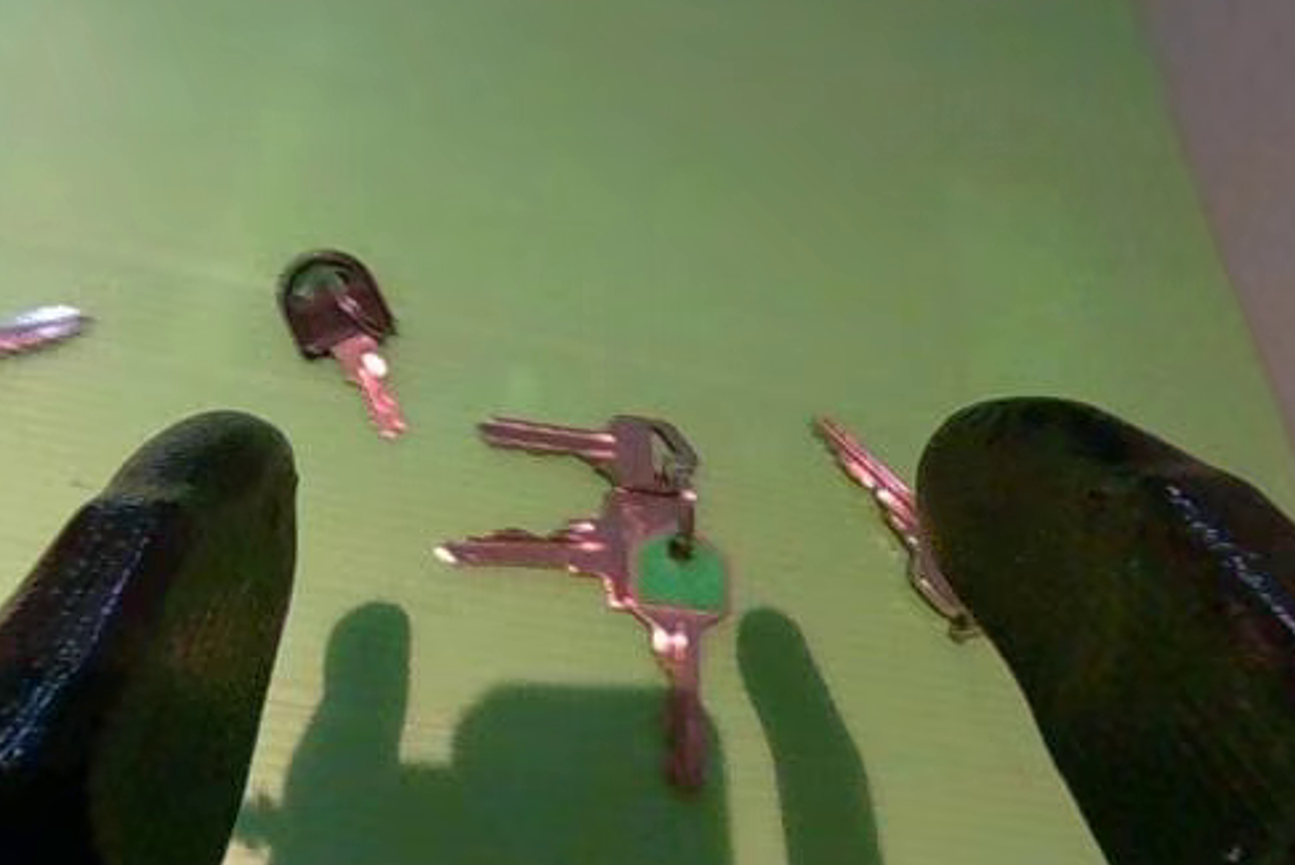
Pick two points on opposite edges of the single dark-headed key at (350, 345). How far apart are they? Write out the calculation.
Actual size ≈ 1.7 cm
Endpoints: (316, 361), (394, 326)
Size in the image = sqrt((394 - 316)^2 + (361 - 326)^2) = 85 px
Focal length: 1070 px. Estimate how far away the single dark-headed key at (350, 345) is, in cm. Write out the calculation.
Depth = focal length * actual size / size in the image = 1070 * 1.7 / 85 = 21.4 cm
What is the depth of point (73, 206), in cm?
22.2
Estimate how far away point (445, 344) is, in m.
0.230
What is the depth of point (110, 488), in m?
0.083
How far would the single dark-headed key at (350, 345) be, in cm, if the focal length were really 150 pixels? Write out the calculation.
Depth = focal length * actual size / size in the image = 150 * 1.7 / 85 = 3.0 cm
